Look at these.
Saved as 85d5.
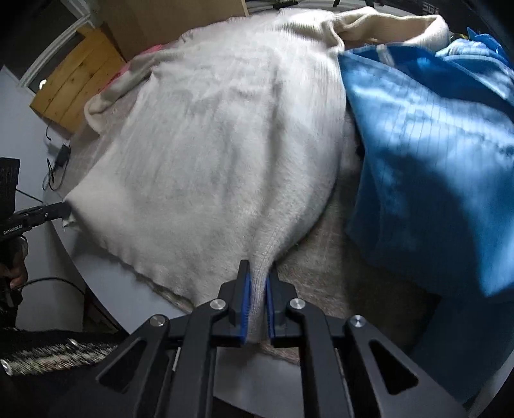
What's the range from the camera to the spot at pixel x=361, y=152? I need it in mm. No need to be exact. 134
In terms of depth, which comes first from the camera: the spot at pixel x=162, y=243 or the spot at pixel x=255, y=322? spot at pixel x=255, y=322
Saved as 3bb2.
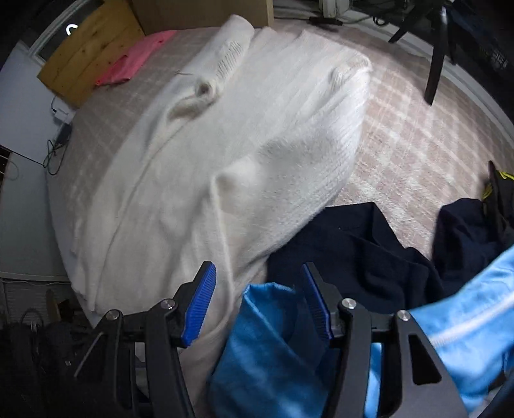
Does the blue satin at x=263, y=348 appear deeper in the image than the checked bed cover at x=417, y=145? no
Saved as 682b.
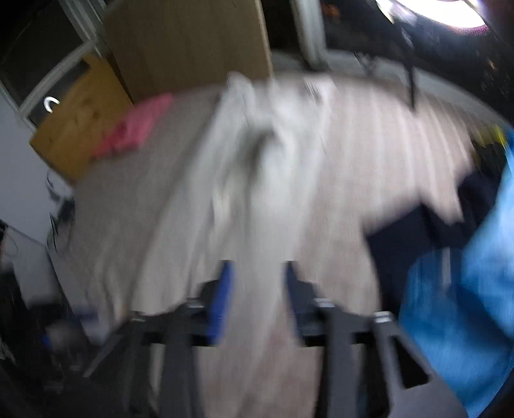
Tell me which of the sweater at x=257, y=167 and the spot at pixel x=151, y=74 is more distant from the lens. spot at pixel x=151, y=74
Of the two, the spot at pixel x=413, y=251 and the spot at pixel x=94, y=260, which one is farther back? spot at pixel x=94, y=260
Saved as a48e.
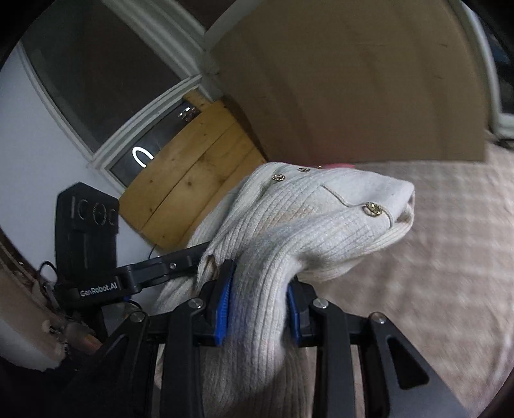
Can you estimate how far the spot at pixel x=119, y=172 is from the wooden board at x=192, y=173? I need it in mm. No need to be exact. 201
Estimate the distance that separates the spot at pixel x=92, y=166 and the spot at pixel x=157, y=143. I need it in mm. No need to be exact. 188
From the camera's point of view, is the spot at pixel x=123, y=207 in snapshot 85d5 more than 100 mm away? yes
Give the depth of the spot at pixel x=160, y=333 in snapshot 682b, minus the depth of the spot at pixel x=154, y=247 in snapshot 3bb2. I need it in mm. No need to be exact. -129
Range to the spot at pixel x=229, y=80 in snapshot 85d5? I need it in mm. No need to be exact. 192
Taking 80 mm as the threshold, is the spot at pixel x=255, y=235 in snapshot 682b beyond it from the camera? yes
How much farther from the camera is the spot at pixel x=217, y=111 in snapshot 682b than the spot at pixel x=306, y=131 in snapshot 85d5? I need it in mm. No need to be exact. 164
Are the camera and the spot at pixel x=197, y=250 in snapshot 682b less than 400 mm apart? yes
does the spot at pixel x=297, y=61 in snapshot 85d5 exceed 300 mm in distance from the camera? no
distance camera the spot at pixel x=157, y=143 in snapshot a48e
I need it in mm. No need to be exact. 457
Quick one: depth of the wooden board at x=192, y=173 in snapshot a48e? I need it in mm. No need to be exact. 448
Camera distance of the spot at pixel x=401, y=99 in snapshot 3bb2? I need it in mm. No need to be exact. 173
